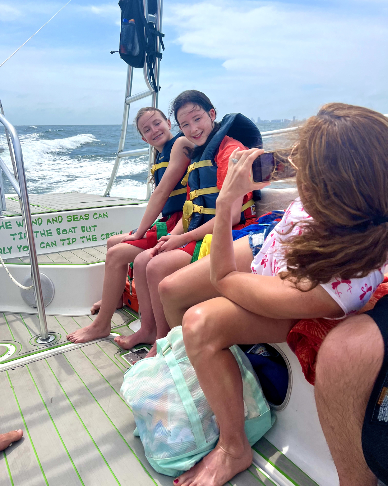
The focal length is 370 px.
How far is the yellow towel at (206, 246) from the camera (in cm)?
150.6
